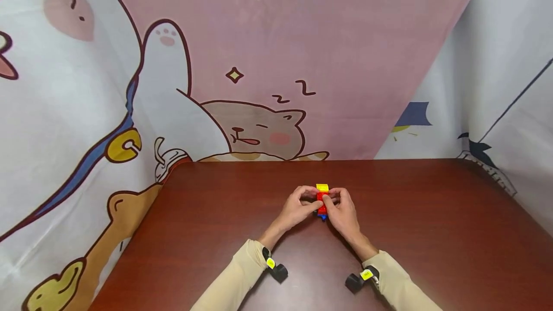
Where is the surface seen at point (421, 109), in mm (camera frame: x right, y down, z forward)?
(386, -134, 518)

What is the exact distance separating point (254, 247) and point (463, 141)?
0.68 m

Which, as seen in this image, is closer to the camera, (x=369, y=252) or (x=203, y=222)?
(x=369, y=252)

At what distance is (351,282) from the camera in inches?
15.76

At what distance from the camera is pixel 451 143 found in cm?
60.5

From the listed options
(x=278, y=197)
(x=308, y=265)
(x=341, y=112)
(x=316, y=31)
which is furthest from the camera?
(x=278, y=197)

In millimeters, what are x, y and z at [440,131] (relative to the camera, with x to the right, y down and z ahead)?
(476, -79, 570)

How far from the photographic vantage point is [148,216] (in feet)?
1.87

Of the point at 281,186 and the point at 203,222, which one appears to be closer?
the point at 203,222

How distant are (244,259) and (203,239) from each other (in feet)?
0.48

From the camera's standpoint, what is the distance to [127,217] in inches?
19.73

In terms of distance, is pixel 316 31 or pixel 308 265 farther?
pixel 308 265

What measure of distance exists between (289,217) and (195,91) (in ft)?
1.35

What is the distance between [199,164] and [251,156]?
0.641ft

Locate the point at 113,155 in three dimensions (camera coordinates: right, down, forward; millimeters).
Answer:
(-351, -2, 455)

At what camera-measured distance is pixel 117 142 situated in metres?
0.46

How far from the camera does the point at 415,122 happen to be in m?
0.55

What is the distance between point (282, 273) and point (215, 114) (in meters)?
0.46

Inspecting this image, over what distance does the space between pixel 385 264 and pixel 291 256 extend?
0.612 feet

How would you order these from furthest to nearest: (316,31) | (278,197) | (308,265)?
(278,197) → (308,265) → (316,31)

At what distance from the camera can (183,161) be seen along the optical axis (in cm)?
73.8

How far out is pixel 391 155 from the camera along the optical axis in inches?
26.24

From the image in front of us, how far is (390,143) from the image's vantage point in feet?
2.04
